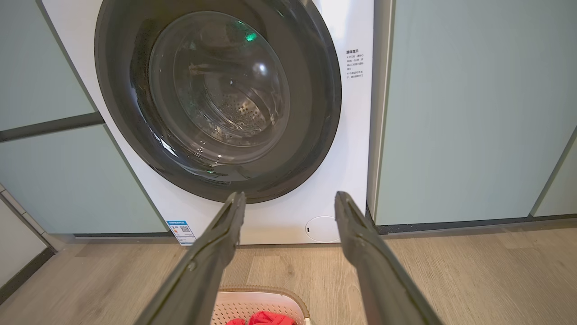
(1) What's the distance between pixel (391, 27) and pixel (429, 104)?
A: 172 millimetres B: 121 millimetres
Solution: A
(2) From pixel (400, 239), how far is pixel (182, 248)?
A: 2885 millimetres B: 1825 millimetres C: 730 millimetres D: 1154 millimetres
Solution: C
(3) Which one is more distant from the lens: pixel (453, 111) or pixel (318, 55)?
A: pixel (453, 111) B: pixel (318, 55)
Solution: A
